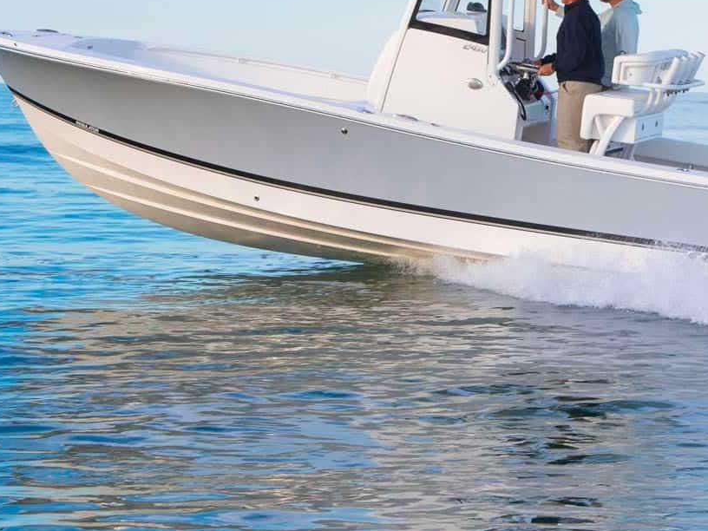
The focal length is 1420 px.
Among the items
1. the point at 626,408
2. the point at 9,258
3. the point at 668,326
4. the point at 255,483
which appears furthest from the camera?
the point at 9,258

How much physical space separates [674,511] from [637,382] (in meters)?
2.41

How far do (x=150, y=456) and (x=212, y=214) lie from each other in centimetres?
463

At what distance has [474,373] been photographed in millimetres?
8082

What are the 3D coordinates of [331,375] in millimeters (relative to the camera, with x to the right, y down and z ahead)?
(-125, 613, 8052)

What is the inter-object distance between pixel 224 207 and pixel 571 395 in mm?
3898

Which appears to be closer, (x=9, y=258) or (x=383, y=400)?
(x=383, y=400)

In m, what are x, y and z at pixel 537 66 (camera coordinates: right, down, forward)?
(1.36, -1.47, 10.37)

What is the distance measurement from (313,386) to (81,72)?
12.4ft

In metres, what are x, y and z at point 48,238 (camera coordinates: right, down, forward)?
(-3.21, -0.30, 15.22)

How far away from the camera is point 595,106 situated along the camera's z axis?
1011cm

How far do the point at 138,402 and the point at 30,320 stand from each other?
9.03ft

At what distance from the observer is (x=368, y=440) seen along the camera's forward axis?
6.62 meters

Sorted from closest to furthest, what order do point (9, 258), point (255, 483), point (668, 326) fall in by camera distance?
point (255, 483), point (668, 326), point (9, 258)

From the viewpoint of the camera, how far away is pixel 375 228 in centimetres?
1044

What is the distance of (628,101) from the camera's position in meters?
10.0

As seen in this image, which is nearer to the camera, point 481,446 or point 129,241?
point 481,446

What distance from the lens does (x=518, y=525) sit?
5.39 m

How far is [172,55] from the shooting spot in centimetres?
1227

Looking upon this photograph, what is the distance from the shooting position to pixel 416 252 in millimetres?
10602

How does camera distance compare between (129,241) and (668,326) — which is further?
(129,241)

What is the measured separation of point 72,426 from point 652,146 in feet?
19.7

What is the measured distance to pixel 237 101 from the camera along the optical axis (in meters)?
10.1
